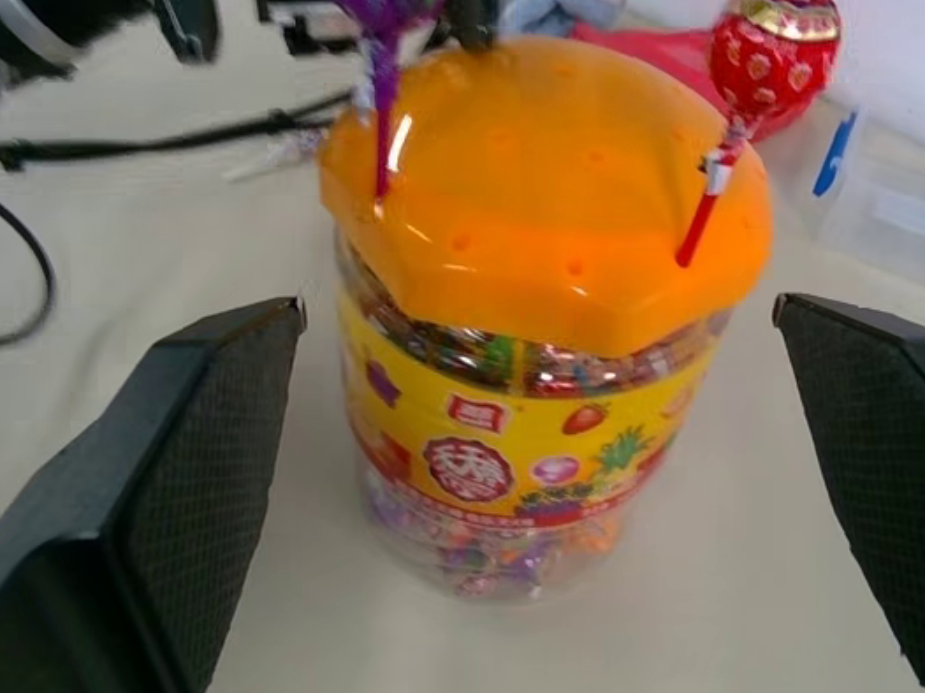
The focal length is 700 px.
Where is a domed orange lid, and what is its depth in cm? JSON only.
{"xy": [537, 192], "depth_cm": 17.0}
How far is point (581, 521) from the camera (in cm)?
24.7
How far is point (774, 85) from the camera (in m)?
0.127
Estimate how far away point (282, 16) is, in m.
0.234
